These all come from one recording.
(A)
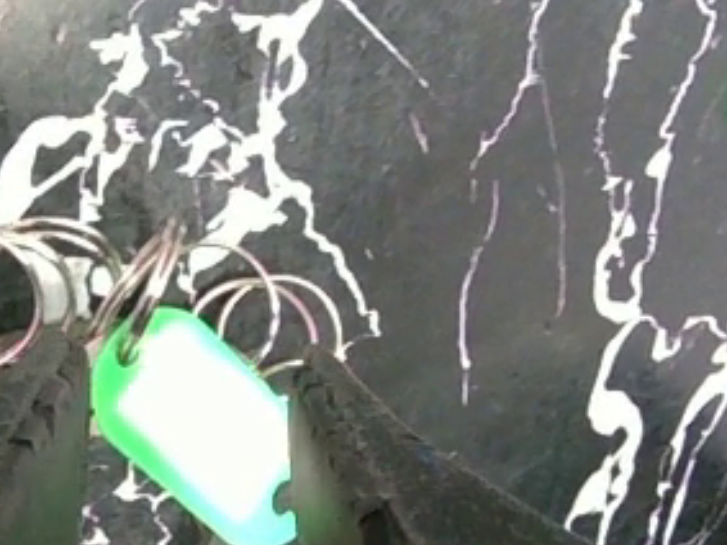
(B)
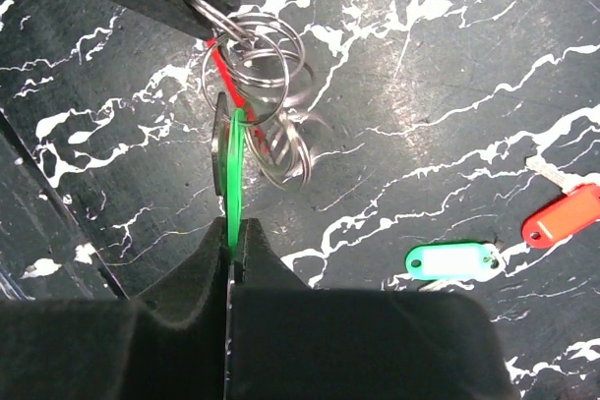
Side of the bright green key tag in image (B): right.
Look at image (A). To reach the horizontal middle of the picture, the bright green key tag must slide right.
